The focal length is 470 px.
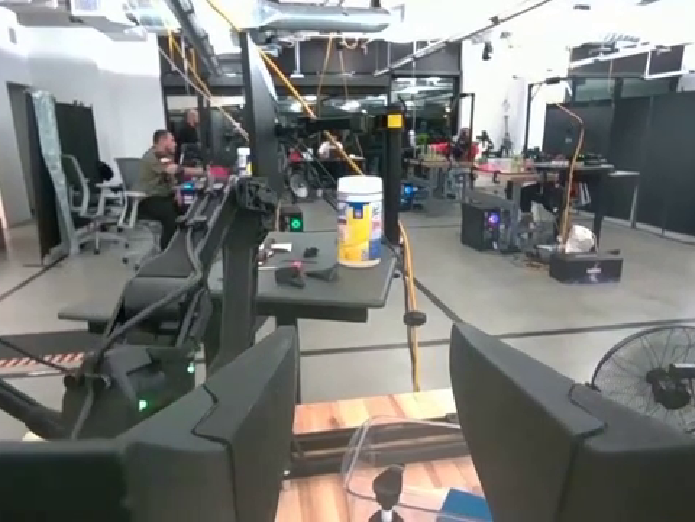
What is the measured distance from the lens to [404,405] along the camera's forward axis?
82.9 cm

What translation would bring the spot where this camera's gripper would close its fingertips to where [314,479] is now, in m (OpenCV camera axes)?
(-0.053, 0.288, 0.544)

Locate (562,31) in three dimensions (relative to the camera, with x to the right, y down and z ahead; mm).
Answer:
(2358, -2518, 5173)

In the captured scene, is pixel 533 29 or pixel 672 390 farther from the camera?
pixel 533 29

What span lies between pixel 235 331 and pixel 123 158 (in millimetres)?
5615

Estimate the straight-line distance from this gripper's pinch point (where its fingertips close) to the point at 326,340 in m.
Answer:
3.029

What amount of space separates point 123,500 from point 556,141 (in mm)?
5238

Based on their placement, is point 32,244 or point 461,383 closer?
point 461,383

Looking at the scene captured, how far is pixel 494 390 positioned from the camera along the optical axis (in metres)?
0.083

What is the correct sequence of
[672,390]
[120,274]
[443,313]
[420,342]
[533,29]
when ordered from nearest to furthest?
[672,390], [420,342], [443,313], [120,274], [533,29]

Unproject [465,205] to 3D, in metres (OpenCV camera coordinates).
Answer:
(1.320, -0.625, 5.287)

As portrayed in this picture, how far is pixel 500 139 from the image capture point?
5.765m

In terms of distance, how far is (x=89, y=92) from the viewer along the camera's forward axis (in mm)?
5597

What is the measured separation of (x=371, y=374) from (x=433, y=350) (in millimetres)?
496

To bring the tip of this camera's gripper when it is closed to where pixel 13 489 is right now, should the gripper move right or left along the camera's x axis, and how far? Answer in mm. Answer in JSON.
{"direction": "left", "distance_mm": 32}

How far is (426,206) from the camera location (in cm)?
685.1

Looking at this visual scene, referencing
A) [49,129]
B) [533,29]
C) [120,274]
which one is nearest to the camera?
[120,274]

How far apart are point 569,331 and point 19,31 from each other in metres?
6.646

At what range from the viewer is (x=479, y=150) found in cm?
575.1

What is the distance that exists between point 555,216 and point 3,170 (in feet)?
20.697

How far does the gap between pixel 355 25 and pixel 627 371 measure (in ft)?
14.580

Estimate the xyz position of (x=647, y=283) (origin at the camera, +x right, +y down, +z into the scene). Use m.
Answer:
(2.545, 0.190, 4.007)

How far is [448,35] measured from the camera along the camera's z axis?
17.130 ft

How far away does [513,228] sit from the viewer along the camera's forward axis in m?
4.856

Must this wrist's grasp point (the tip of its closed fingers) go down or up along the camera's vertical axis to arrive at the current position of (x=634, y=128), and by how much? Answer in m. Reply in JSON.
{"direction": "up", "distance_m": 1.370}

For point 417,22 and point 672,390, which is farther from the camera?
point 417,22

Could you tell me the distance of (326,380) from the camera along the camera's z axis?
2.594 metres
